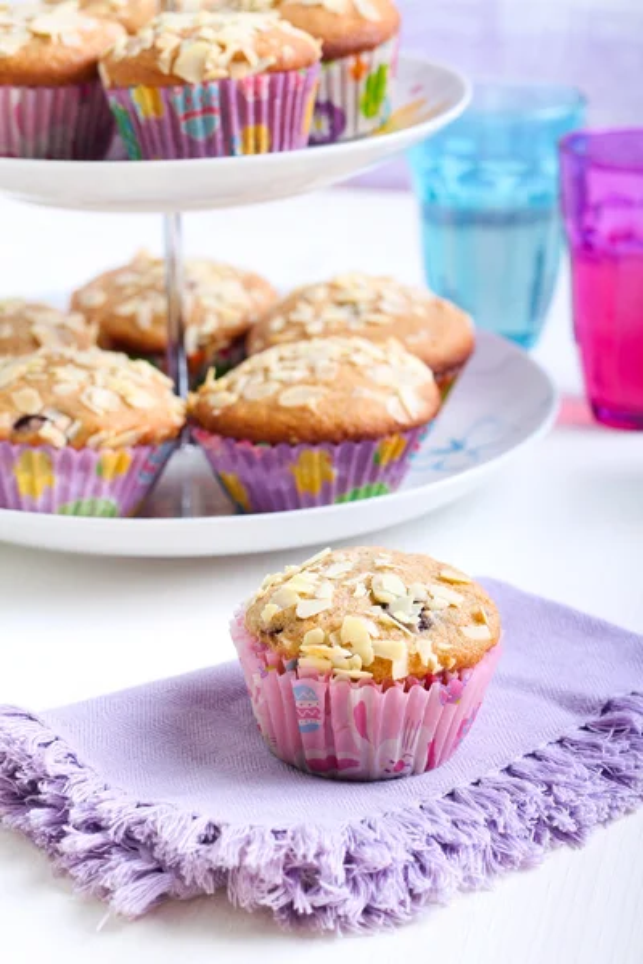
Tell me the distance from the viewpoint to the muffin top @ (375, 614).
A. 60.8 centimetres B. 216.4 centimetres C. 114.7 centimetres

A

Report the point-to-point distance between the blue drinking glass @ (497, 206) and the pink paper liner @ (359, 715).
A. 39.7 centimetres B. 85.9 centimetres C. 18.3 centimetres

A

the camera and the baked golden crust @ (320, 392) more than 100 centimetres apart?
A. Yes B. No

B

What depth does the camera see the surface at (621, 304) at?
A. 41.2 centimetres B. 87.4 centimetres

B

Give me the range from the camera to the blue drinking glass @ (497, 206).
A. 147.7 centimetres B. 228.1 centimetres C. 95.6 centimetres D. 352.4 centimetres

C

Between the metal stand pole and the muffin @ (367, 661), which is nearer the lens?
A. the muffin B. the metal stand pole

A

